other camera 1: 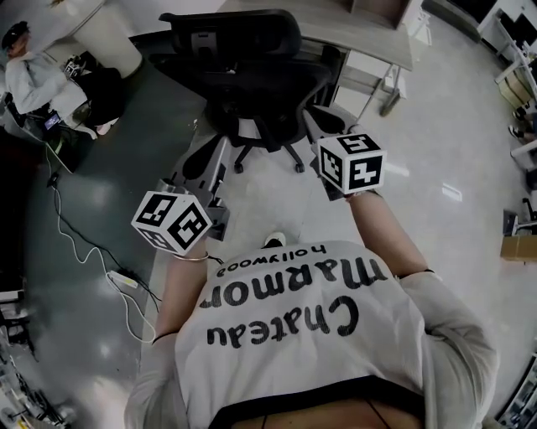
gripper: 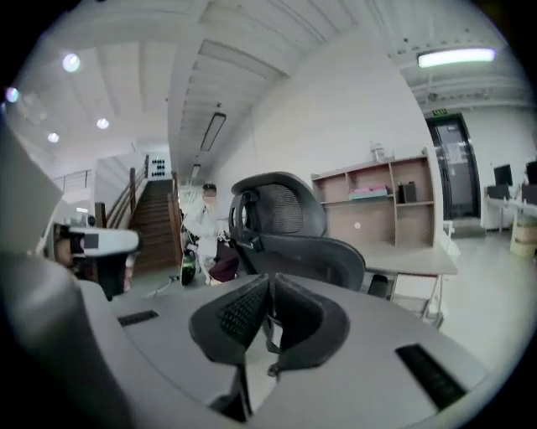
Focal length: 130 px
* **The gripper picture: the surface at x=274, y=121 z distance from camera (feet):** 5
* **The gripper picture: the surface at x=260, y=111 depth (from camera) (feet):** 6
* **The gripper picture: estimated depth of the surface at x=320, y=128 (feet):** 3
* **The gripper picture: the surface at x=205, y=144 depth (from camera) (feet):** 7
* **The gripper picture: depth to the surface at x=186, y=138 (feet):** 7
